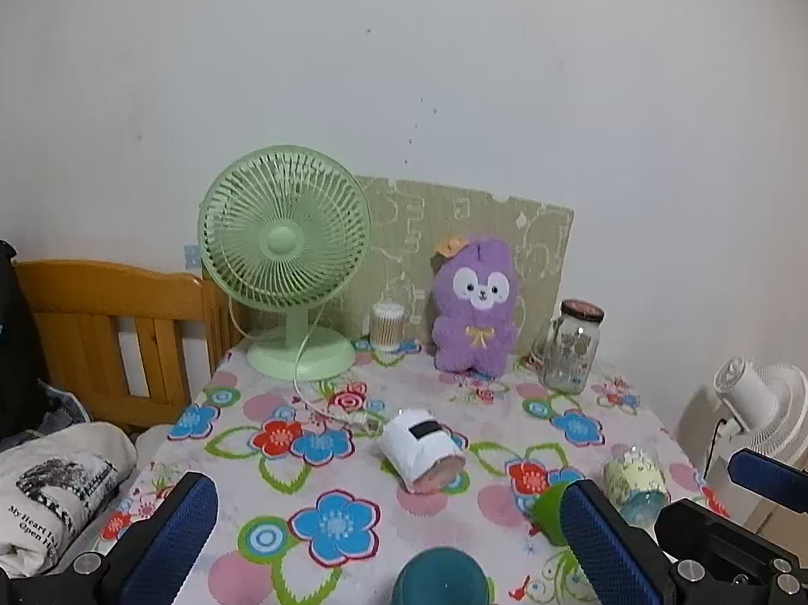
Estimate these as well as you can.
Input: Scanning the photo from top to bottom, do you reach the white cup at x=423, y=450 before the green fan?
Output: no
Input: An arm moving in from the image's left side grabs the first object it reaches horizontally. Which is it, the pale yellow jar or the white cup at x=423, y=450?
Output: the white cup
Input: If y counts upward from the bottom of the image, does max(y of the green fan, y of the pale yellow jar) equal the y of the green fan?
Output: yes
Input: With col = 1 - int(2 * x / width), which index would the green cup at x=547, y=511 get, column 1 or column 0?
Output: column 0
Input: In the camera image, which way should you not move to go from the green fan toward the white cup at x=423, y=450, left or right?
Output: left
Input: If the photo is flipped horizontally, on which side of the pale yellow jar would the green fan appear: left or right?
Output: right
